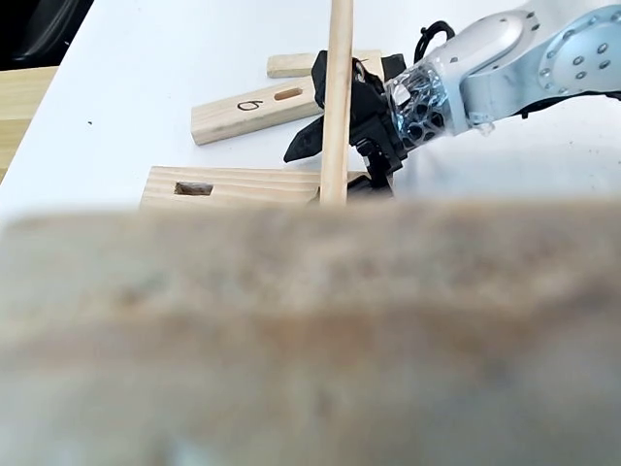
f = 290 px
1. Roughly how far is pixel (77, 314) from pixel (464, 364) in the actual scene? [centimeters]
That's roughly 8.9 centimeters.
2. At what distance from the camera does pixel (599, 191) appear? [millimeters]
Estimated at 271 millimeters.
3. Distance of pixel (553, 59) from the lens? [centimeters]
It's 17.9 centimeters away.
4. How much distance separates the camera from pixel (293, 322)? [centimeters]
Approximately 6.4 centimeters.
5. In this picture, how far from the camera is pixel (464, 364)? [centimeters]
5.6 centimeters.
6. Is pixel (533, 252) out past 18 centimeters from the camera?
No
